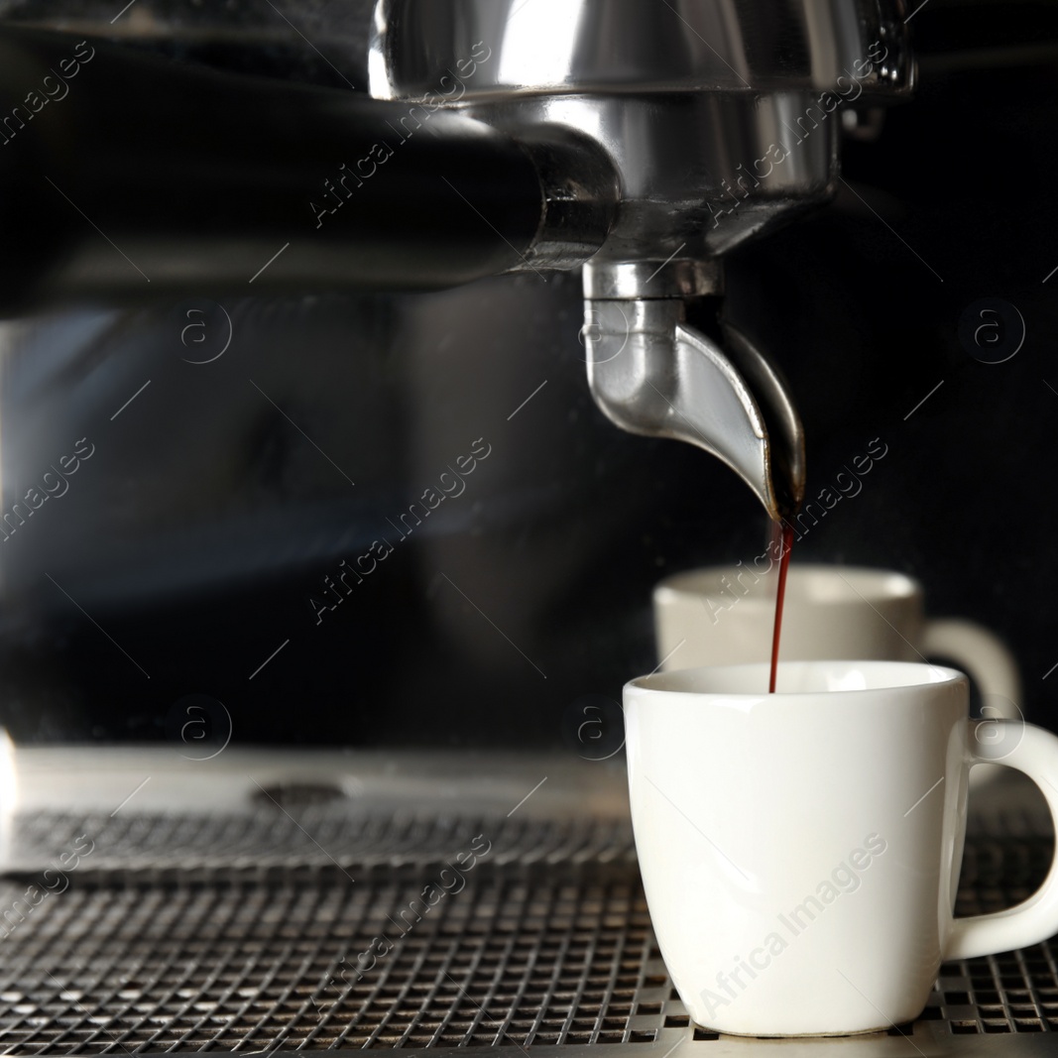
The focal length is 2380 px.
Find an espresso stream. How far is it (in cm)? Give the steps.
Location: (781, 597)
Endpoints: (771, 693), (785, 523)
Apparent size = √((785 - 771)² + (693 - 523)²) = 171 px
Physical size ≈ 3.1 cm
Distance = focal length × physical size / apparent size = 2380 × 3.1 / 171 = 43.1 cm
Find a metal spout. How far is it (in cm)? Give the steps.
Location: (697, 392)
Endpoints: (584, 309), (803, 473)
Apparent size = √((803 - 584)² + (473 - 309)²) = 274 px
Physical size ≈ 4.8 cm
Distance = focal length × physical size / apparent size = 2380 × 4.8 / 274 = 41.7 cm
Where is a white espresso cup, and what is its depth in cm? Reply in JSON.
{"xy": [827, 840], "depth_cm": 40.9}
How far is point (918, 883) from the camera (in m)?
0.416
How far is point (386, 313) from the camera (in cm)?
49.6
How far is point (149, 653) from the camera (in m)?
0.505
